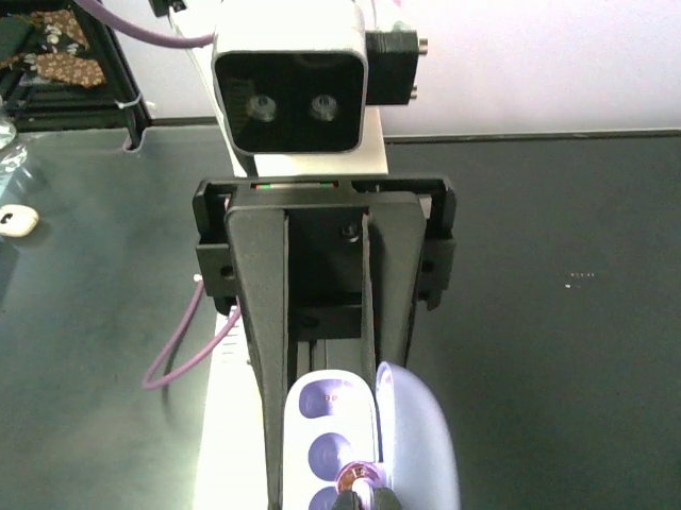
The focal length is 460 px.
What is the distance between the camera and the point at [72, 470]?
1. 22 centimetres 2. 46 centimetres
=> 2
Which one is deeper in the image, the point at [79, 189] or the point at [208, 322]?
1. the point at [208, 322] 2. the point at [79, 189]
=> 2
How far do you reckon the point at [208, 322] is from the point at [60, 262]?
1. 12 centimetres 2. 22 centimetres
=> 2
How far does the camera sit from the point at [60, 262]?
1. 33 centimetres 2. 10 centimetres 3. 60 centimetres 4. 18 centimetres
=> 3
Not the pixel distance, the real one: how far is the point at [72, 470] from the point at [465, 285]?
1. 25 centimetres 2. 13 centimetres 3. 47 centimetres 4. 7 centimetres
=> 3
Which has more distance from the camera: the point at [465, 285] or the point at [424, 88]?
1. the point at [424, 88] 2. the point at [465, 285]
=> 1
